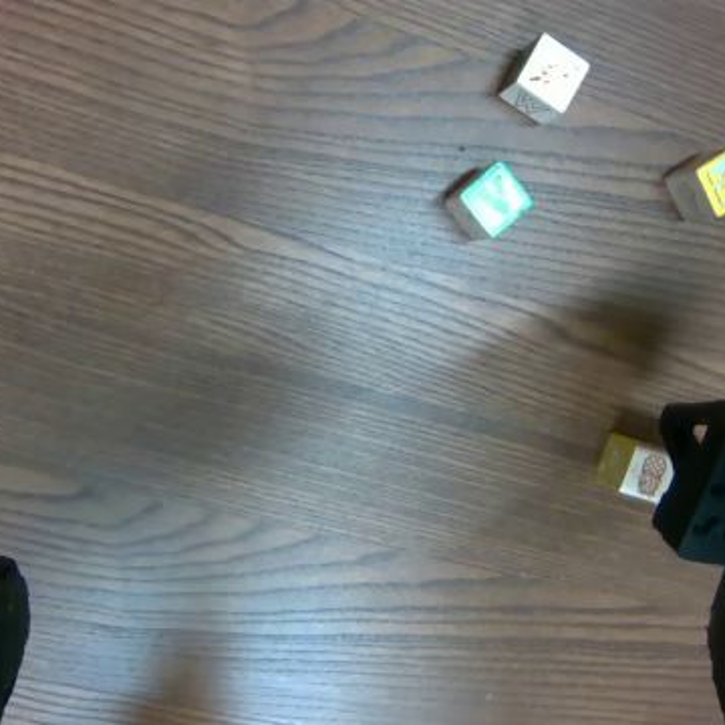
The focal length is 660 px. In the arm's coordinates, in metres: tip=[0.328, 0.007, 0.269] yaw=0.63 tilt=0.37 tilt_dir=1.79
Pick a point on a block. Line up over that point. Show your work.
Block: at (542, 87)
Going straight down, the gripper lands at: (280, 366)
Gap right in the image ≈ 0.134 m
Gap up in the image ≈ 0.148 m
Image right, in the arm's axes = (cos(yaw), sin(yaw)) = (cos(0.63), sin(0.63)) = (0.808, 0.589)
Image up, in the arm's axes = (-sin(yaw), cos(yaw)) = (-0.589, 0.808)
Move = gap right × image right + gap up × image up = 0.134 × (0.808, 0.589) + 0.148 × (-0.589, 0.808) = (0.021, 0.199) m
Goal = tip + move = (0.328, 0.007) + (0.021, 0.199) = (0.349, 0.206) m
Distance to move = √(0.021² + 0.199²) = 0.200 m
Lined up before the move (within 0.02 m)? 0.200 ≥ 0.02, so no
